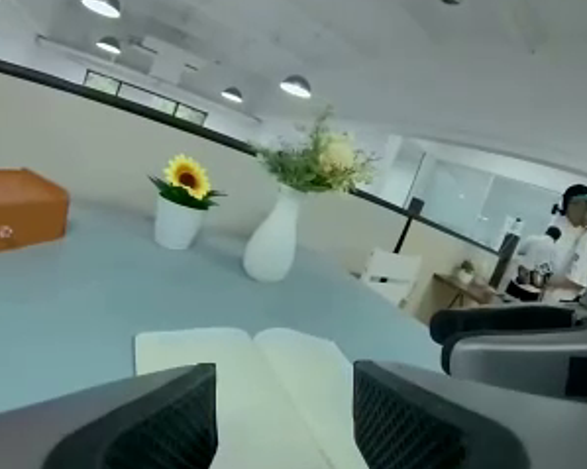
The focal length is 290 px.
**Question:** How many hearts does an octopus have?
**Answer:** An octopus has three hearts.

**Question:** In this picture, how far from the camera is the notebook located at (258, 403)? Tell me briefly.
**Answer:** Estimated at 0.27 meters.

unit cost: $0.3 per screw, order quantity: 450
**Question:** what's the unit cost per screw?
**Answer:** $0.3 per screw

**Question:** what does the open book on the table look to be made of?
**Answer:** Paper

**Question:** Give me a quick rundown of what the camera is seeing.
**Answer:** A gripper with two dark textured fingers is over a blue-grey tabletop with an open blank book between them. Behind it are a sunflower in a white pot, a white vase of greenery and pale flowers, and a brown box on the left. The room beyond has hanging lamps, a white chair and people off to the right.

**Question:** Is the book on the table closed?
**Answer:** No, it's lying open.

